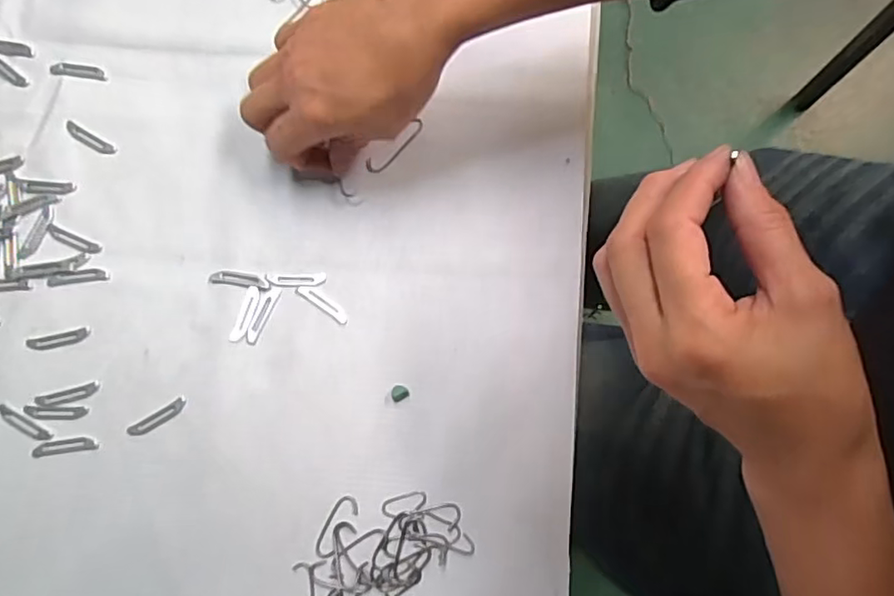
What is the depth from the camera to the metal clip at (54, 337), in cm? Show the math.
Edges: (26, 346), (90, 332)
Real span parallel to the image plane ≈ 3.7 cm
Span in pixels = √((90 - 26)² + (346 - 332)²) = 66 px
Focal length ≈ 590 px
Depth = focal length × real span / span in pixels = 590 × 3.7 / 66 = 33.1 cm
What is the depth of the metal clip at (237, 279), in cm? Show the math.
Edges: (209, 276), (266, 282)
Real span parallel to the image plane ≈ 3.3 cm
Span in pixels = √((266 - 209)² + (282 - 276)²) = 57 px
Depth = focal length × real span / span in pixels = 590 × 3.3 / 57 = 34.2 cm
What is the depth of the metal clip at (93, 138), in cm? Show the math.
Edges: (65, 125), (115, 154)
Real span parallel to the image plane ≈ 3.5 cm
Span in pixels = √((115 - 65)² + (154 - 125)²) = 58 px
Depth = focal length × real span / span in pixels = 590 × 3.5 / 58 = 35.6 cm
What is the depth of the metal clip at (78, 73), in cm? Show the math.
Edges: (49, 69), (107, 76)
Real span parallel to the image plane ≈ 3.6 cm
Span in pixels = √((107 - 49)² + (76 - 69)²) = 58 px
Depth = focal length × real span / span in pixels = 590 × 3.6 / 58 = 36.6 cm
